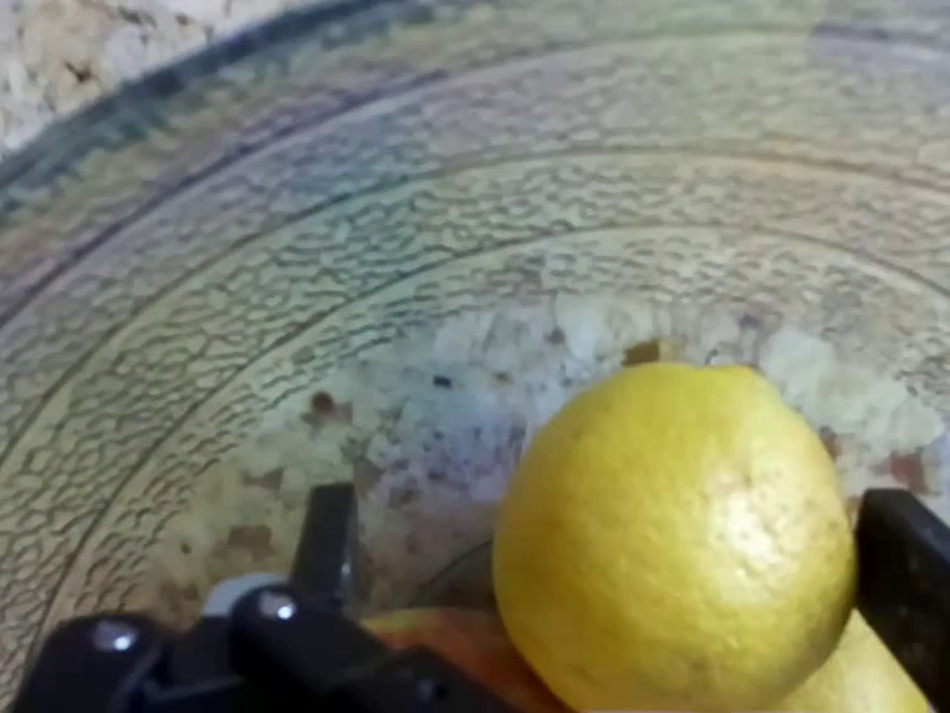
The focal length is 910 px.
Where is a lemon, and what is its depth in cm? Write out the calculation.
Pixel: (673, 535)
Edges: (495, 536), (851, 539)
Size in the image = √((851 − 495)² + (539 − 536)²) = 356 px
Physical size ≈ 5.7 cm
Depth = focal length × physical size ÷ size in the image = 910 × 5.7 ÷ 356 = 14.6 cm
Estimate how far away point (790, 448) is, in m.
0.147
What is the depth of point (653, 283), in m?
0.197
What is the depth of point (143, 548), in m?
0.208
